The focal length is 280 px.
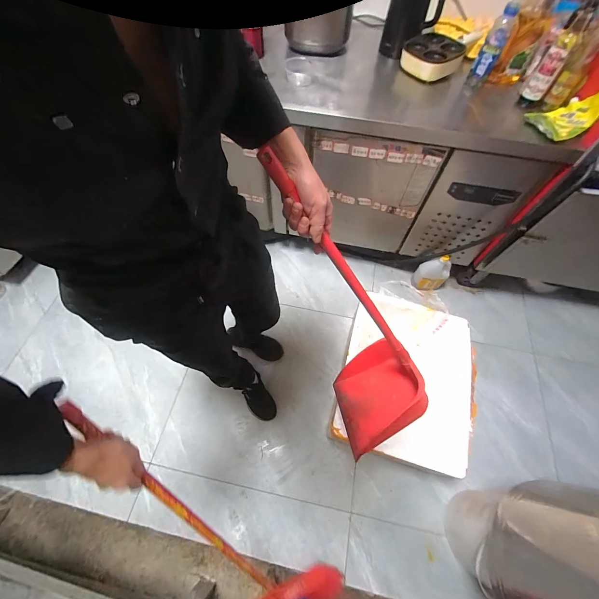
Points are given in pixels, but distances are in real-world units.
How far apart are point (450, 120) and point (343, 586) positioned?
5.692 ft

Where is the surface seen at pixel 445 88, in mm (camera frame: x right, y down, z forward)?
(563, -809, 1083)

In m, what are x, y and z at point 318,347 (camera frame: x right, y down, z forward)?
(0.092, 0.235, 1.363)

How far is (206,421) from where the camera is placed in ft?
3.967

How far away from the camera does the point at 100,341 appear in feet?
4.605

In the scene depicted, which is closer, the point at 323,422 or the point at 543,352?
the point at 323,422

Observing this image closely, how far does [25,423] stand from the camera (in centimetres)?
35.0

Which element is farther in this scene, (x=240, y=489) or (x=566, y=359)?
(x=566, y=359)

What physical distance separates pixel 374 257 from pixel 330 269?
0.331 m

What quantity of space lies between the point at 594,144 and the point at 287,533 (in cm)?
162.2

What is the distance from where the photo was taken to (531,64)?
3.288 ft

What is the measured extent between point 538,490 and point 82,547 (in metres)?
1.484

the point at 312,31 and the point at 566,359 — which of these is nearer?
the point at 312,31

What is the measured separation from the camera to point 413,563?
3.336 feet

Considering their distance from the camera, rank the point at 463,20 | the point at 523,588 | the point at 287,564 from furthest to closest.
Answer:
the point at 463,20, the point at 287,564, the point at 523,588

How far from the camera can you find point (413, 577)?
0.998 metres

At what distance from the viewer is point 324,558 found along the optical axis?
997 mm

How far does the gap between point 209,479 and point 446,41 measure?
1.863m

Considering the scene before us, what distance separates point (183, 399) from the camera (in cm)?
124.7

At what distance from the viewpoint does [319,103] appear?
36.70 inches

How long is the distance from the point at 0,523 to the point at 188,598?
0.752m

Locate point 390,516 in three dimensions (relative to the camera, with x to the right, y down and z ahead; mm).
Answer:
(348, 832, 1078)

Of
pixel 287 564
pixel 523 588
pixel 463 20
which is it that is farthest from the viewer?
pixel 463 20
